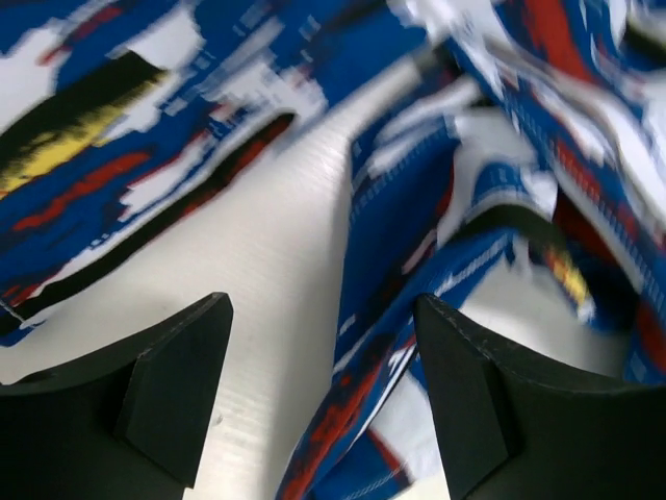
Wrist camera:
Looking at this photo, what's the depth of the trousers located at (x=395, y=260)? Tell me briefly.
The depth of the trousers located at (x=395, y=260) is 19.6cm.
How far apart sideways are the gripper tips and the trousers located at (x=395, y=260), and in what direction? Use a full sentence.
With respect to the gripper tips, the lateral displacement of the trousers located at (x=395, y=260) is 3.5cm right.
